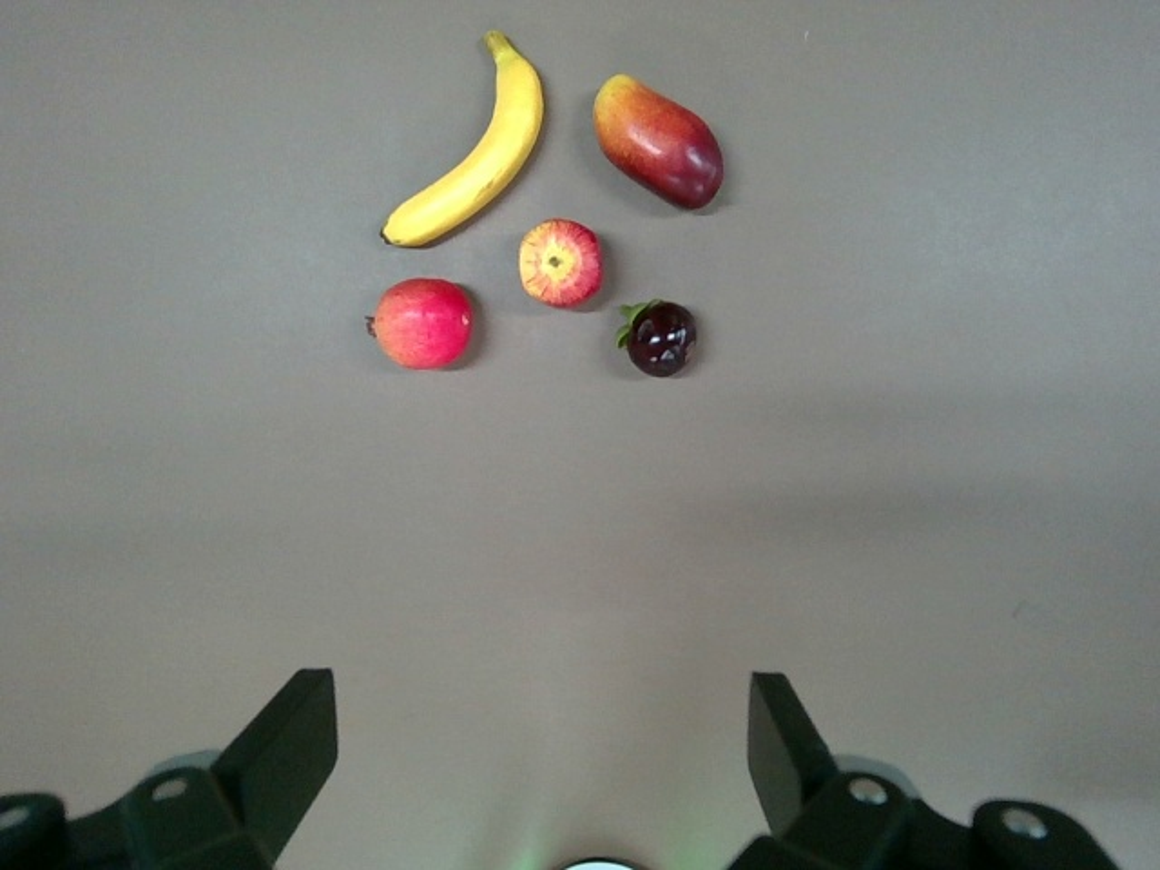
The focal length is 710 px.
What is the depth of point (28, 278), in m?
0.640
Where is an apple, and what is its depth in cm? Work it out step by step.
Position in the image: (562, 270)
Edge pixels: (560, 218), (560, 307)
Apparent span = 307 - 218 = 89 px
Real span ≈ 6.8 cm
Distance from the camera = focal length · real span / apparent span = 710 · 6.8 / 89 = 54.2 cm
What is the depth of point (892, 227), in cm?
57.9
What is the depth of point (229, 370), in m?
0.642
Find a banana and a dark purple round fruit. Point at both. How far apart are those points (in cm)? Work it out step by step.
Banana: at (441, 207), depth ≈ 57.1 cm
Dark purple round fruit: at (658, 334), depth ≈ 55.9 cm
Gap across the image ≈ 20.5 cm
Depth gap = 57.1 - 55.9 = 1.2 cm
Distance = √(gap across the image² + depth gap²) = √(20.5² + 1.2²) = 20.5 cm
